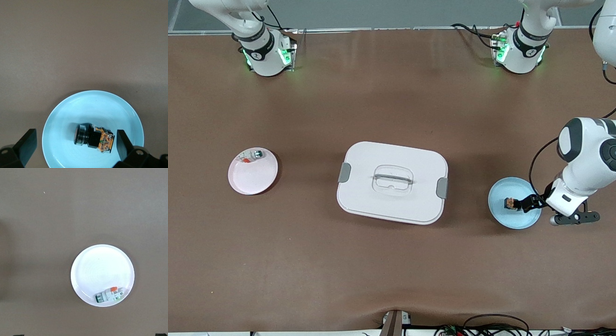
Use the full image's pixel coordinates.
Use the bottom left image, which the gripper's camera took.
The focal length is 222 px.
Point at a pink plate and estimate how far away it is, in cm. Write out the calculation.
Location: (98, 268)
Opposite edges: (70, 276), (134, 276)
Span in pixels = 134 − 70 = 64 px
Real span ≈ 18.6 cm
Distance from the camera = focal length × real span ÷ span in pixels = 222 × 18.6 ÷ 64 = 64.5 cm
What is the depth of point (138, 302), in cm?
66.7
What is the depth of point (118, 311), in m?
0.672
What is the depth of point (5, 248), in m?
0.656
